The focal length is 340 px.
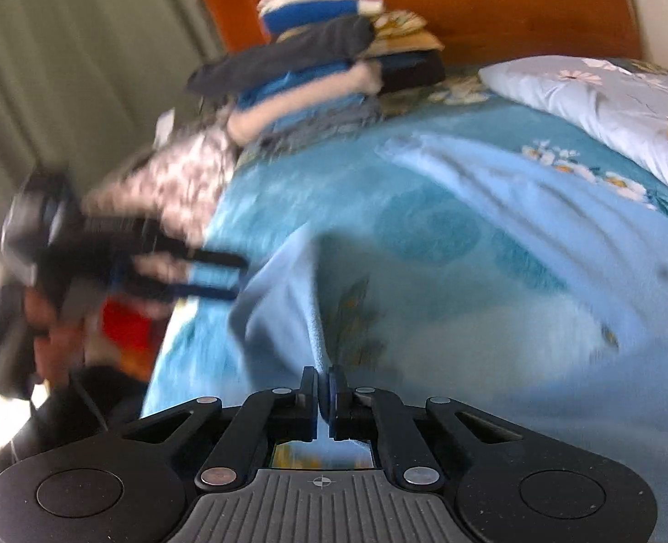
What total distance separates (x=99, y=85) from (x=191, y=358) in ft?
4.312

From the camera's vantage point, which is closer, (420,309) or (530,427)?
(530,427)

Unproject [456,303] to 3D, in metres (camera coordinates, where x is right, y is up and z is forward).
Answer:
(0.096, -0.024, 0.257)

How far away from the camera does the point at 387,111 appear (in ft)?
2.358

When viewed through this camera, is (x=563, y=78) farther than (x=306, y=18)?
No

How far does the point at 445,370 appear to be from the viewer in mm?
215

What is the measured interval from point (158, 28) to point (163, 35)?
38mm

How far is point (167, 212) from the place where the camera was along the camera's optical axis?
83.6 cm

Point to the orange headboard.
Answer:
(508, 20)

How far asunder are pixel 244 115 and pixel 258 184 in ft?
0.683

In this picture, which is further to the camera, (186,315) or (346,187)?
(346,187)

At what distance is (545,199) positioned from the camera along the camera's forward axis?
32.6cm

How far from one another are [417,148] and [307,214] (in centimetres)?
21.8

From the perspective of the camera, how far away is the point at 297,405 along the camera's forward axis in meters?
0.094

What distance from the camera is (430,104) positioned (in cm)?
70.1

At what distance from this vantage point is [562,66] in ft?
1.834

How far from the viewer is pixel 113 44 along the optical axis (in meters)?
0.880

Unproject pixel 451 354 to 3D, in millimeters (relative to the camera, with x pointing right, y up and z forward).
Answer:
(82, -56, 223)
